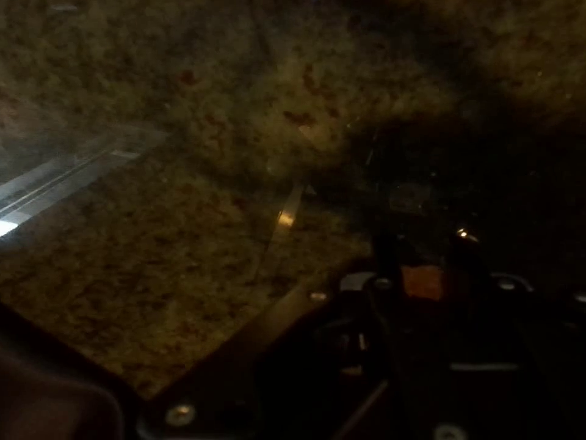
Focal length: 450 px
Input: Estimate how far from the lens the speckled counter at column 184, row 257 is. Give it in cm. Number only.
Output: 19.3
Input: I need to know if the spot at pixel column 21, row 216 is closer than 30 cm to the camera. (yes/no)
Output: Yes
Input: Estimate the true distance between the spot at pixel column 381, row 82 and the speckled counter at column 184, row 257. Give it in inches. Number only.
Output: 4.2
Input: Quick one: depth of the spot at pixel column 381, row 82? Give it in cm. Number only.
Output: 14.9
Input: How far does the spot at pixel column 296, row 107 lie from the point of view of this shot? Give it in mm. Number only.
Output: 159
